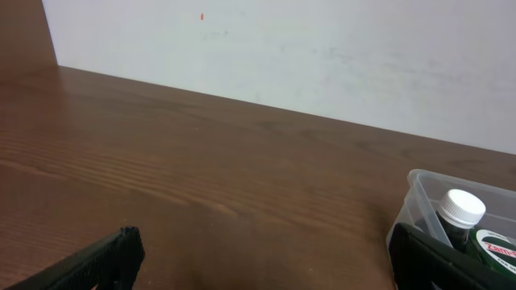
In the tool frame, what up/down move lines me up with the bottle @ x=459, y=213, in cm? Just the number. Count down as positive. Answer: +7.7
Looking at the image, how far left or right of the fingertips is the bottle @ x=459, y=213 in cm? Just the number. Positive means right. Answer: +17.1
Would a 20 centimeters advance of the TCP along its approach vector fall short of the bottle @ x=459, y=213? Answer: no
